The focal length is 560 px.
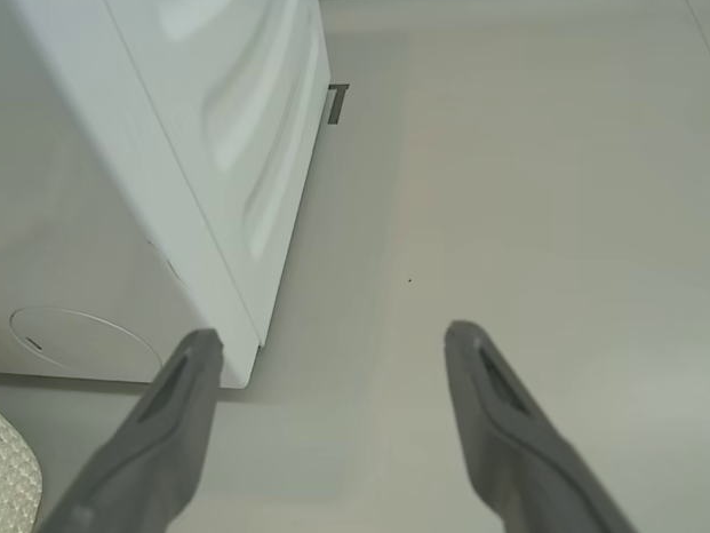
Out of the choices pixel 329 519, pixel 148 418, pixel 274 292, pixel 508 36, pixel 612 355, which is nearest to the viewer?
pixel 148 418

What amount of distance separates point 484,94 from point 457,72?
56mm

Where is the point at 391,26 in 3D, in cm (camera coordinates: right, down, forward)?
(5.0, -33.7, 79.6)

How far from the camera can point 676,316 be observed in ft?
1.530

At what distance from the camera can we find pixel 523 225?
545 millimetres

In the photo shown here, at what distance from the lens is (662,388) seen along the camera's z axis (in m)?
0.429

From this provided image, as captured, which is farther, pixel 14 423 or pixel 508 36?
pixel 508 36

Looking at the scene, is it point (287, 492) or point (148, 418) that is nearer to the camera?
point (148, 418)

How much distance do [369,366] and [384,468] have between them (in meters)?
0.086

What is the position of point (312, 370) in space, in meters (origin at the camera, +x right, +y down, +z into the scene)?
(-0.036, 0.087, 0.471)

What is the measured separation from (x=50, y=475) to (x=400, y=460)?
0.280m

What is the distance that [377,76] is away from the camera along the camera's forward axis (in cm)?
72.7

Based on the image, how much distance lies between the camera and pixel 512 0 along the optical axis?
0.795m

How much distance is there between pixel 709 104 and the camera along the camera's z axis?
61.8cm

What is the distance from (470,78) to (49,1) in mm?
565

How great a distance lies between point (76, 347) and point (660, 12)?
789 mm

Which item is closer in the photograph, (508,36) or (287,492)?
(287,492)

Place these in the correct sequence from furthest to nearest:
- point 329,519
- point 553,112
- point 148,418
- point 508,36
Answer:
1. point 508,36
2. point 553,112
3. point 329,519
4. point 148,418

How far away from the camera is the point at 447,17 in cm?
79.1

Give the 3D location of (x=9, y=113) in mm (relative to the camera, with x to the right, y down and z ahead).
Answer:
(-150, -66, 236)

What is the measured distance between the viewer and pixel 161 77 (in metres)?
0.299

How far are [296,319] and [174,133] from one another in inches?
9.10

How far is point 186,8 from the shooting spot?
0.326m
